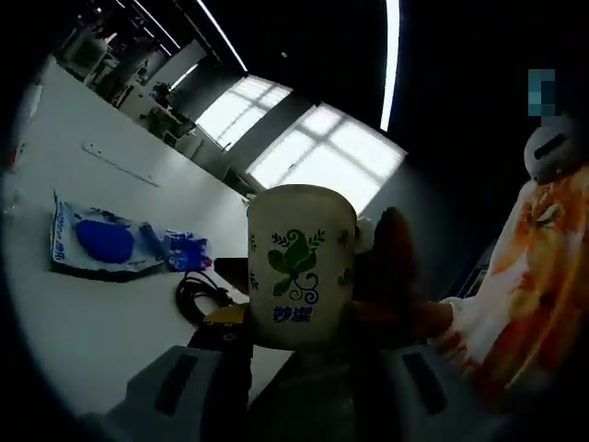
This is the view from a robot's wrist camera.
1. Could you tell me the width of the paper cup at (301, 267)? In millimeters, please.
Approximately 57 millimeters
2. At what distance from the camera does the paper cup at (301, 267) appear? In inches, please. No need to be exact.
Approximately 4 inches
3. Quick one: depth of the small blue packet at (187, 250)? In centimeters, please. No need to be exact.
Approximately 35 centimeters
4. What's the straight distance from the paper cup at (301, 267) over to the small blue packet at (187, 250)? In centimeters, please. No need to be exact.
Approximately 36 centimeters
